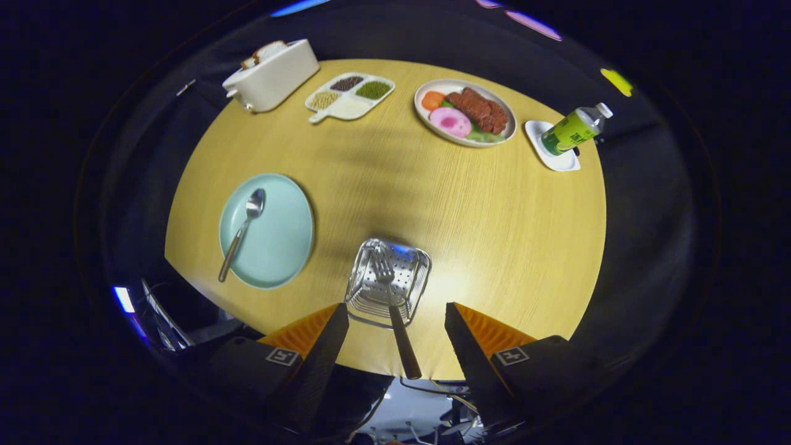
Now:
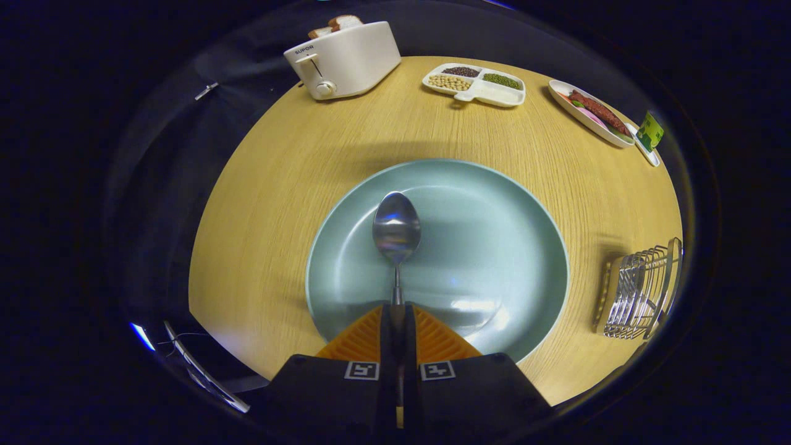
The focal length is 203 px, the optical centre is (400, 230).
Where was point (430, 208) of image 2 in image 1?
[267, 197]
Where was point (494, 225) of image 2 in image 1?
[291, 208]
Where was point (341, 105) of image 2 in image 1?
[259, 117]
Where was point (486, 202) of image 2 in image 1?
[291, 195]
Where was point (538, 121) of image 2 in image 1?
[372, 130]
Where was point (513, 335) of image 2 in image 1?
[291, 267]
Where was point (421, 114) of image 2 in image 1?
[291, 130]
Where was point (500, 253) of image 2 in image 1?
[290, 222]
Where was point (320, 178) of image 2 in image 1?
[235, 175]
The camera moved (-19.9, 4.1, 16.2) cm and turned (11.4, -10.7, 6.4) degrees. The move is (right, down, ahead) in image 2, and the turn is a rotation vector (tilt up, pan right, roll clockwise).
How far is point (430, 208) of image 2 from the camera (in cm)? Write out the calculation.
Match in image 1: (267, 197)
Lens distortion: too large to triangulate
Depth ≈ 17.3 cm
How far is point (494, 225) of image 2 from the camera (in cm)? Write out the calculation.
Match in image 1: (291, 208)
Lens distortion: too large to triangulate
Depth ≈ 15.9 cm
